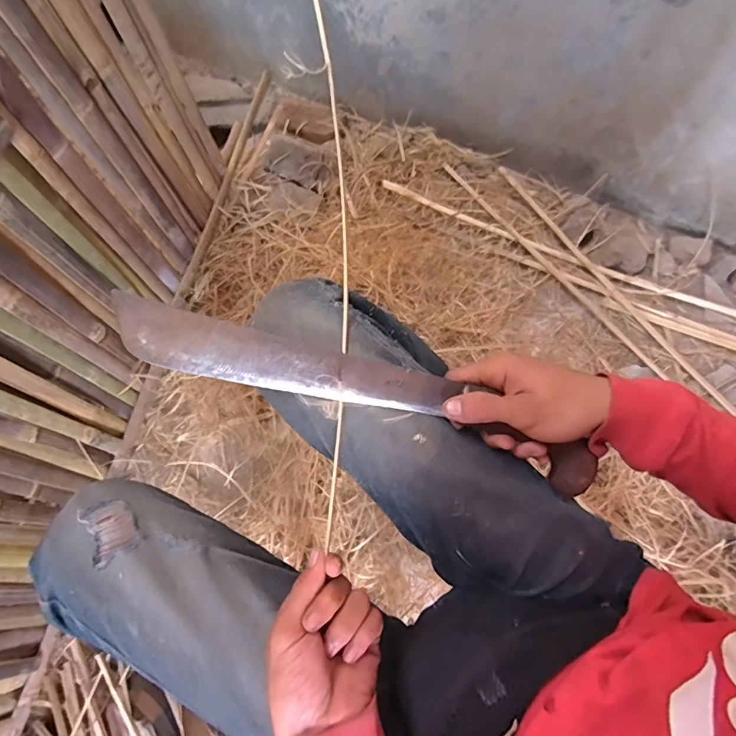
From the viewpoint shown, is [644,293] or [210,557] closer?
[210,557]

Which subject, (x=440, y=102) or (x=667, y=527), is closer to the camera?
(x=667, y=527)

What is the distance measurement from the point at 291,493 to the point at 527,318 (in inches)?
23.86

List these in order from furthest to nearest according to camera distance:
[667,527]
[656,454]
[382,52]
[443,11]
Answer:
[382,52], [443,11], [667,527], [656,454]

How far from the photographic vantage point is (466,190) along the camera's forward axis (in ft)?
3.510

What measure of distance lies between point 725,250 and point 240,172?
1125 mm

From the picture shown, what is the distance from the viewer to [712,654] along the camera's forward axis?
1.012 feet

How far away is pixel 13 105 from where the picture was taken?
0.589 m

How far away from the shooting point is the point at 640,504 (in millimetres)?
752

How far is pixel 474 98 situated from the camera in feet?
3.467

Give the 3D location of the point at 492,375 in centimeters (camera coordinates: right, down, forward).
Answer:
(10.3, 0.7, 37.3)

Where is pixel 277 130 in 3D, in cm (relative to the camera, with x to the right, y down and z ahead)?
(-23.0, -60.6, 121.1)

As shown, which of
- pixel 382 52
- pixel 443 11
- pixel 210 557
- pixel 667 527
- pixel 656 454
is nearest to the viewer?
pixel 656 454

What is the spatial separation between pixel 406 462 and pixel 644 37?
2.988ft

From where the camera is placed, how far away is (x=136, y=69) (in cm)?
77.9

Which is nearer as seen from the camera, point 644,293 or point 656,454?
point 656,454

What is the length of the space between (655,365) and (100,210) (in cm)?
103.0

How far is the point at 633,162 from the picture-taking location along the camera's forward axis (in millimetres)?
962

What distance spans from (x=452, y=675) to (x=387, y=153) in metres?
1.096

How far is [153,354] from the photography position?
1.157ft

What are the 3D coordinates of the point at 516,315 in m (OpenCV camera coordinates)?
(0.321, -0.111, 0.972)

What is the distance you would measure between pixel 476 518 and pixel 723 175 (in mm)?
942

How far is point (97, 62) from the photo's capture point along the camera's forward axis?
2.324 feet
